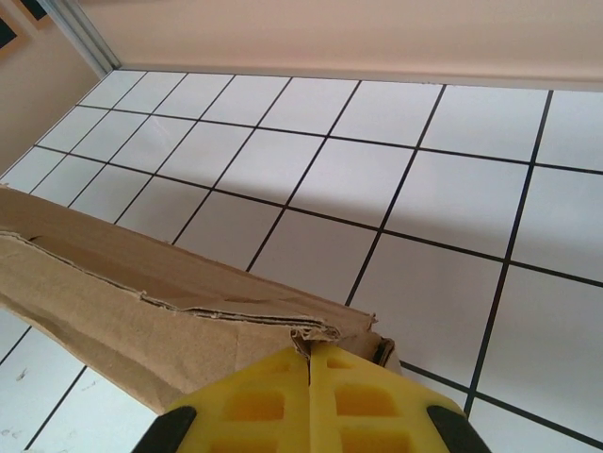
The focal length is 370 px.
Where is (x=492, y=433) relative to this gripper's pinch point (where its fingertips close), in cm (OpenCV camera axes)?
(11.2, 8.7, 12.7)

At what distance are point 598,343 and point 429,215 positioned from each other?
0.467ft

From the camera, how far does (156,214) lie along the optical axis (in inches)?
16.59

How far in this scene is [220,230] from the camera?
378 millimetres

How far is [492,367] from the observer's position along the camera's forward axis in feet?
0.79

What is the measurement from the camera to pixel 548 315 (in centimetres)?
24.7

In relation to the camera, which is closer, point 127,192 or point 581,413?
point 581,413

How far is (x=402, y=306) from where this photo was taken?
0.919 ft

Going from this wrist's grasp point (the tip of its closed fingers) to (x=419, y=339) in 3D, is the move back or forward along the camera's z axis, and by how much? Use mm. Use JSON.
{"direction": "forward", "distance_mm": 170}

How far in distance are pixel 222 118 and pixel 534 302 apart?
1.335ft

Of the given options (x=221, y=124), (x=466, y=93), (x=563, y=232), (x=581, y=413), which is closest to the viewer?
(x=581, y=413)

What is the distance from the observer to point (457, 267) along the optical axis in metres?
0.28

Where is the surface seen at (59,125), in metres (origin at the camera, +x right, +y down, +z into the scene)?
(-0.407, -0.176, 0.622)

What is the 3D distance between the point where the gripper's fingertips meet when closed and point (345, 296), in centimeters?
20.9

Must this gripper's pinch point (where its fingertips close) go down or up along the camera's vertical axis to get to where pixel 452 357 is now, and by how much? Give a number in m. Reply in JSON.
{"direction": "down", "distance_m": 0.051}

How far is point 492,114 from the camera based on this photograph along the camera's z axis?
0.36 meters

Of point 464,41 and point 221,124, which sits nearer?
point 464,41

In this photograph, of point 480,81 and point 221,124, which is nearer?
point 480,81

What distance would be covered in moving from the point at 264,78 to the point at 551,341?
0.45m

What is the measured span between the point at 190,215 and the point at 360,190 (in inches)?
7.25

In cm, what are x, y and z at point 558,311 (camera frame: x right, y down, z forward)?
(17.2, 5.4, 24.7)

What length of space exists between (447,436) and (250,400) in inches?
1.39

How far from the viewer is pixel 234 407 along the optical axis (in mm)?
68

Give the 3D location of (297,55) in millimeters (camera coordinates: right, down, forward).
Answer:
(-5, -240, 509)

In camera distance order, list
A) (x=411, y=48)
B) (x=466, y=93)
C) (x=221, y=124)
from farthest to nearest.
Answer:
(x=221, y=124) → (x=411, y=48) → (x=466, y=93)

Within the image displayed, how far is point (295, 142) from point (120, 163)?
25.3cm

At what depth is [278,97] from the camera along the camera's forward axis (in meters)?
0.48
